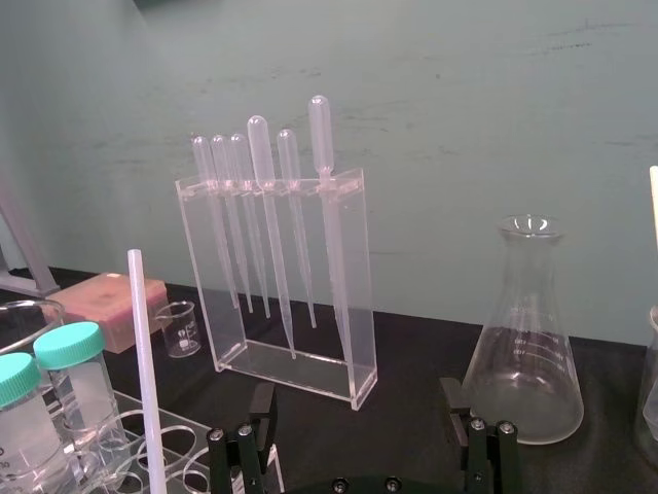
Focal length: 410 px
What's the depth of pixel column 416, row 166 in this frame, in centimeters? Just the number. 66.6
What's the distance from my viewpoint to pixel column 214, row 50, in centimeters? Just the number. 76.0
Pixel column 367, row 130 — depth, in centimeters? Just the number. 68.2
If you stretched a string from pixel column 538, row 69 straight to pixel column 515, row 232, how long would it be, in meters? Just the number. 0.406
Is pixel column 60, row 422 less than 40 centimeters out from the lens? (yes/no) yes
